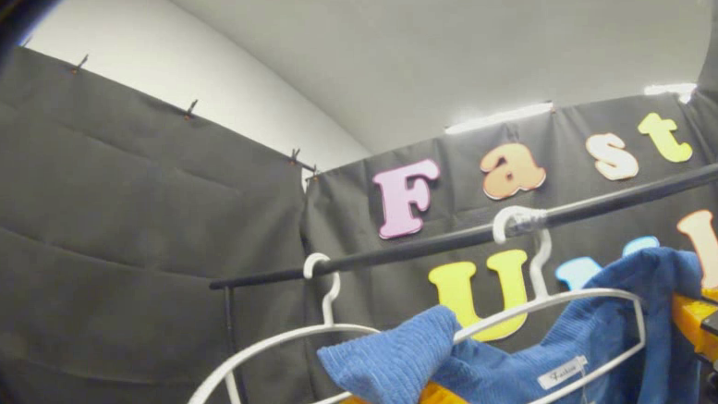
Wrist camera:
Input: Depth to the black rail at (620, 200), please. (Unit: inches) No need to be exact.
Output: 8 inches.
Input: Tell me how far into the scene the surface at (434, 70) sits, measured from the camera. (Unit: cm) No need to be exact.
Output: 219 centimetres.
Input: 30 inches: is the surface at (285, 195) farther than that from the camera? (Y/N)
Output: Y.
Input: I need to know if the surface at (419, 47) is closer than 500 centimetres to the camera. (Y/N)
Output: Y.
